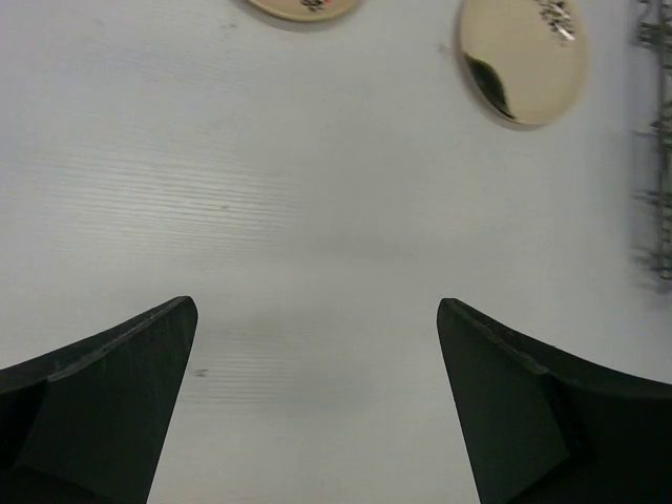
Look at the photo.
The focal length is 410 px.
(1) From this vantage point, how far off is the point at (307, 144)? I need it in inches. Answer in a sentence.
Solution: The point at (307, 144) lies at roughly 13.4 in from the camera.
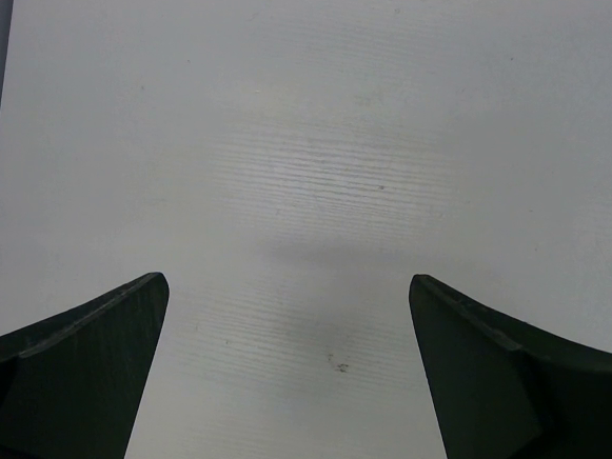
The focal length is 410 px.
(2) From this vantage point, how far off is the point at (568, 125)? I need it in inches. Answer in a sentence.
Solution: The point at (568, 125) lies at roughly 10.9 in from the camera.
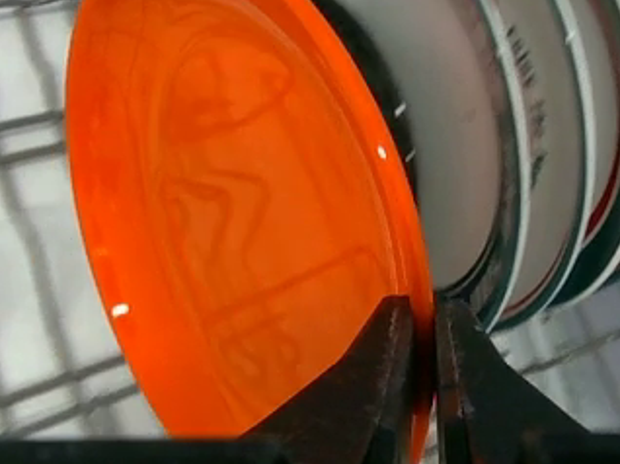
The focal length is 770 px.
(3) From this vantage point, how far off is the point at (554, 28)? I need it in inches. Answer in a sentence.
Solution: The point at (554, 28) lies at roughly 9.5 in from the camera.
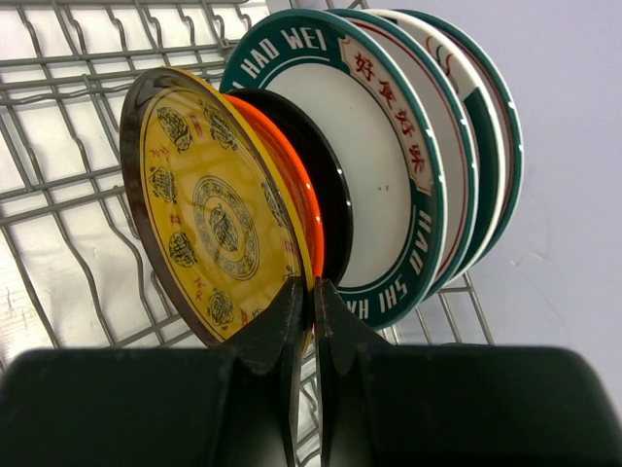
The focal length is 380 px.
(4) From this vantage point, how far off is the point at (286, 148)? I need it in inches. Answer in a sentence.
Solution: The point at (286, 148) lies at roughly 7.1 in from the camera.
